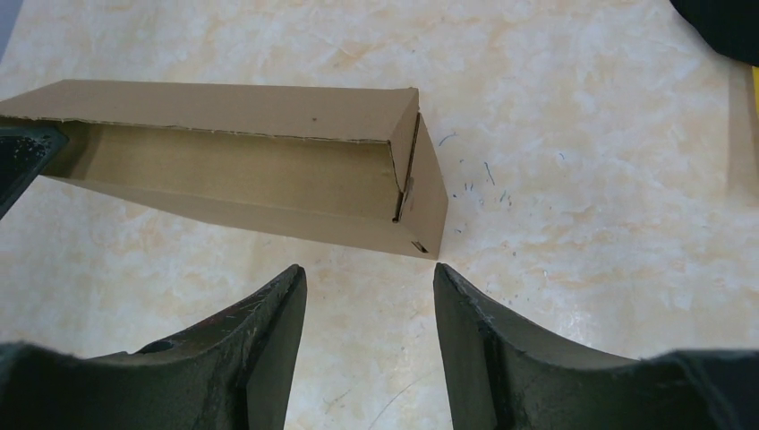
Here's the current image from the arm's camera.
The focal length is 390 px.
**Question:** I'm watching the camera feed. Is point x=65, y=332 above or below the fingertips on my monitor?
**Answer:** below

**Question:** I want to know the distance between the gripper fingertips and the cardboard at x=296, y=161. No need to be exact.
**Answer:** 4 inches

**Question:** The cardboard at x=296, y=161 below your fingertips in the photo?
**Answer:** no

